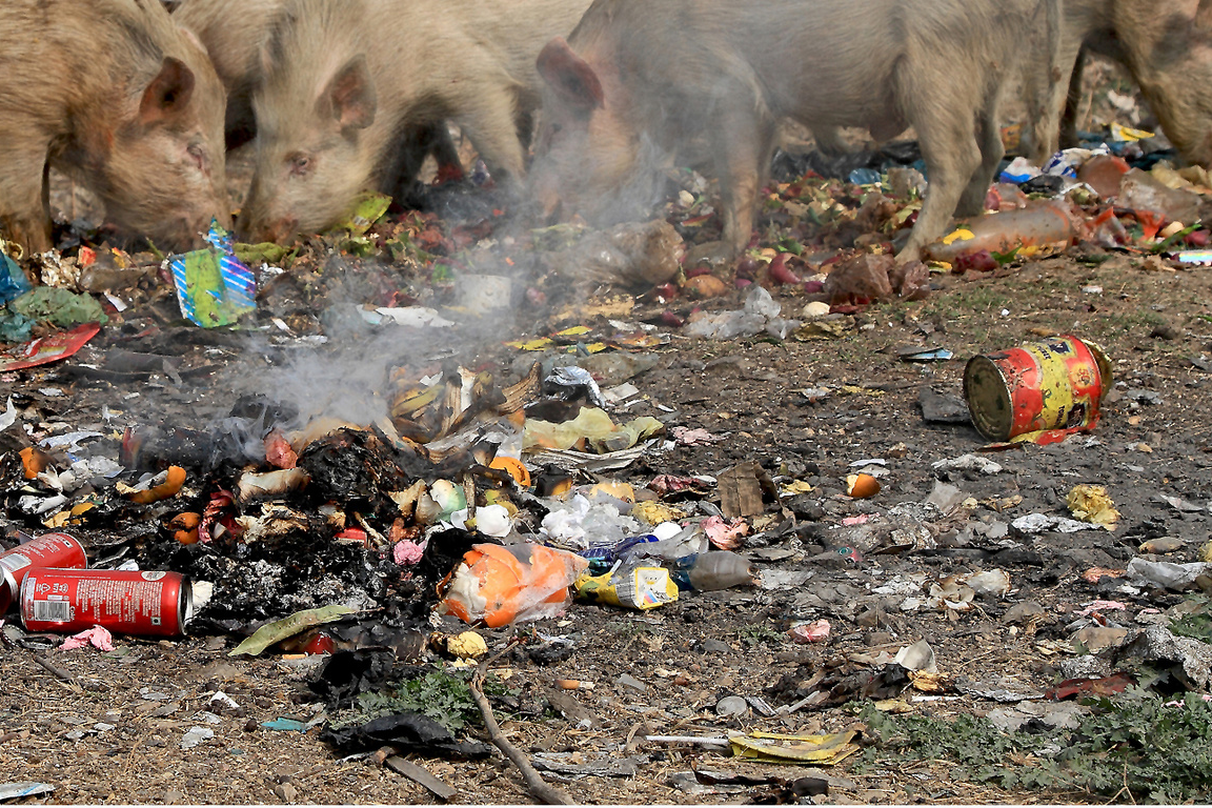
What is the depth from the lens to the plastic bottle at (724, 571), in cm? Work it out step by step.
Opposite edges: (689, 576), (749, 565)
True size across the view ~ 15.8 cm
Size in the image = sqrt((749 - 689)**2 + (576 - 565)**2) = 61 px
Focal length ~ 1520 px
Distance = focal length * true size / size in the image = 1520 * 15.8 / 61 = 393.7 cm
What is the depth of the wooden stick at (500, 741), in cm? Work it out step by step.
Opposite edges: (473, 674), (560, 804)
True size across the view ~ 30.5 cm
Size in the image = sqrt((560 - 473)**2 + (804 - 674)**2) = 156 px
Distance = focal length * true size / size in the image = 1520 * 30.5 / 156 = 297.2 cm
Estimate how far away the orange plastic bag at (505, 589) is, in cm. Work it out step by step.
Opposite edges: (452, 576), (587, 573)
True size across the view ~ 33.7 cm
Size in the image = sqrt((587 - 452)**2 + (576 - 573)**2) = 135 px
Distance = focal length * true size / size in the image = 1520 * 33.7 / 135 = 379.4 cm
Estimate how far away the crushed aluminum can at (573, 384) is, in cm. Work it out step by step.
Opposite edges: (542, 384), (602, 395)
True size across the view ~ 20.3 cm
Size in the image = sqrt((602 - 542)**2 + (395 - 384)**2) = 61 px
Distance = focal length * true size / size in the image = 1520 * 20.3 / 61 = 505.8 cm
